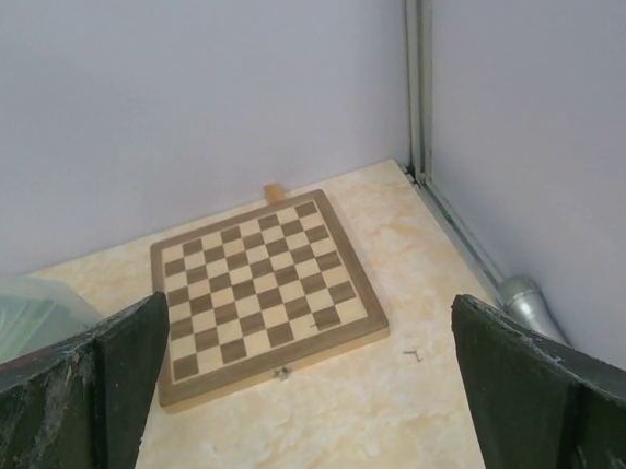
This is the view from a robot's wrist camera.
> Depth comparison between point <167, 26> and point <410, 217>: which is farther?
Point <410, 217>.
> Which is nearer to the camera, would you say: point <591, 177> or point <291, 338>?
Point <591, 177>.
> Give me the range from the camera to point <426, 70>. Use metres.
Roughly 0.696 meters.
